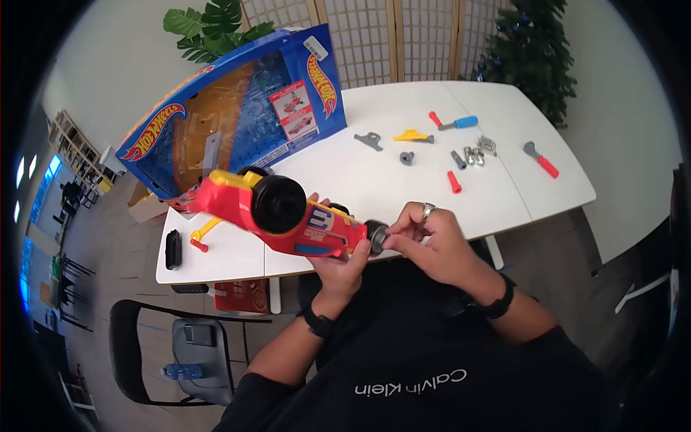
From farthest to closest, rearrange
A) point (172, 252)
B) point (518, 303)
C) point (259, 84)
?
point (172, 252) → point (259, 84) → point (518, 303)

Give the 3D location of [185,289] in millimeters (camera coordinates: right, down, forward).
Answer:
(-442, 187, 446)

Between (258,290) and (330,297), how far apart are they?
2.877 feet

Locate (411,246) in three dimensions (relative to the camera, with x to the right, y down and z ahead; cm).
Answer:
(6.8, 3.0, 24.6)

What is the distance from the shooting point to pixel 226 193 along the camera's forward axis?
0.15m

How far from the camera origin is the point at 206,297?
1142mm

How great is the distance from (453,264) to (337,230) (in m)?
0.14

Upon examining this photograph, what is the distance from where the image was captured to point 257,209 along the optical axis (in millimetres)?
163

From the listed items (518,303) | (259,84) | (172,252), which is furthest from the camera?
(172,252)

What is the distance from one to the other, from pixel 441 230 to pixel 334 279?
0.494 ft

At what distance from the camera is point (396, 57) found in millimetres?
1030

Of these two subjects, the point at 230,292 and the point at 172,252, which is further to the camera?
the point at 230,292

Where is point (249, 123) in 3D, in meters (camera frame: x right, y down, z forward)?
(-0.254, -0.239, 0.472)

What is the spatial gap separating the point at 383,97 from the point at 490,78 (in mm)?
779

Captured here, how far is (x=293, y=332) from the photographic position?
1.038ft

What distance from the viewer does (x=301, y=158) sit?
0.53 m

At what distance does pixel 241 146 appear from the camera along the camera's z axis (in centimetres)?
51.5

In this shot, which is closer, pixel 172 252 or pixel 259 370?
pixel 259 370

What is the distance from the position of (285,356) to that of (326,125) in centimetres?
52.0

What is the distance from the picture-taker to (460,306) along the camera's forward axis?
27.7 cm

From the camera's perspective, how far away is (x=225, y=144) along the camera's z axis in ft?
1.57

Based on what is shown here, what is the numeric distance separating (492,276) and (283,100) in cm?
49.6
